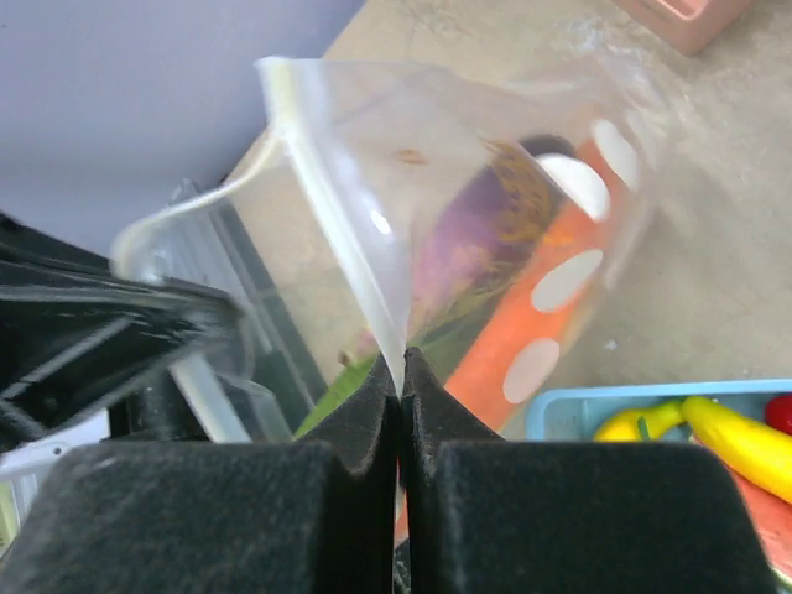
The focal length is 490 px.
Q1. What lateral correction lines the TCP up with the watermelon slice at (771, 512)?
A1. About 19.9 cm to the right.

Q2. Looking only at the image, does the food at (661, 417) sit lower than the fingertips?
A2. Yes.

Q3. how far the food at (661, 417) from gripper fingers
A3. 22.5 cm from the fingertips.

